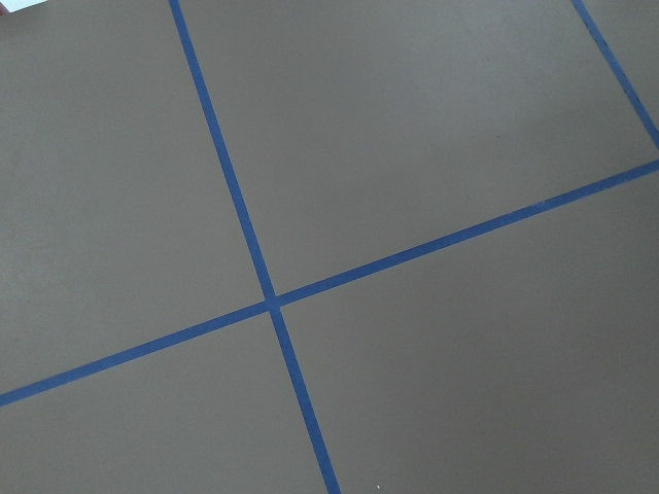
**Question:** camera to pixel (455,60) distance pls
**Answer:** 483 millimetres

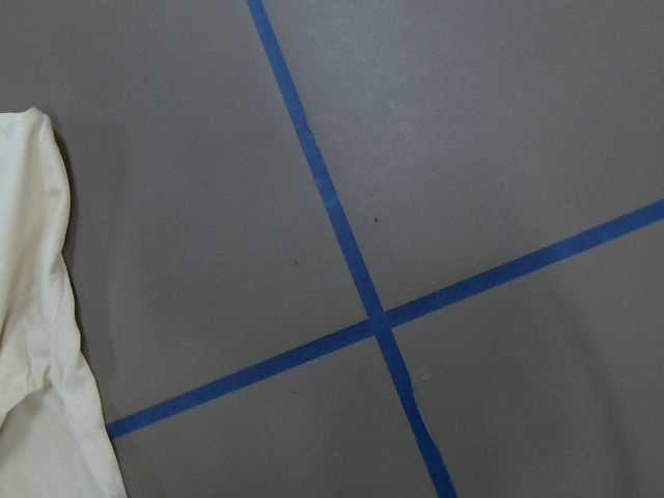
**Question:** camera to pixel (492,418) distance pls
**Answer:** 258 millimetres

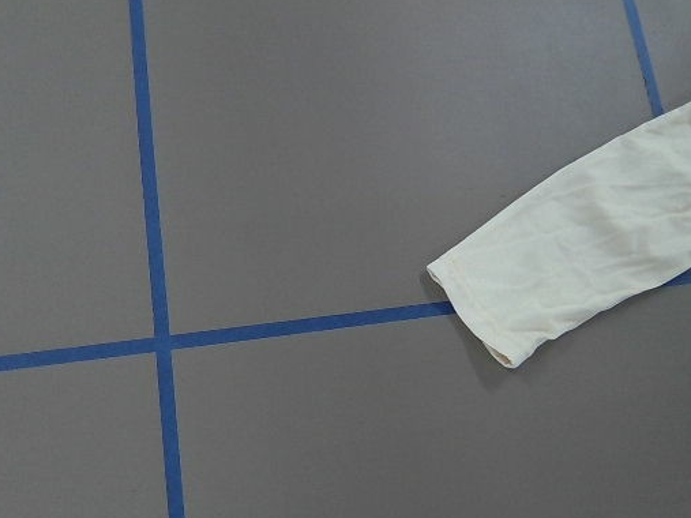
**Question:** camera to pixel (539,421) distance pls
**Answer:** 437 millimetres

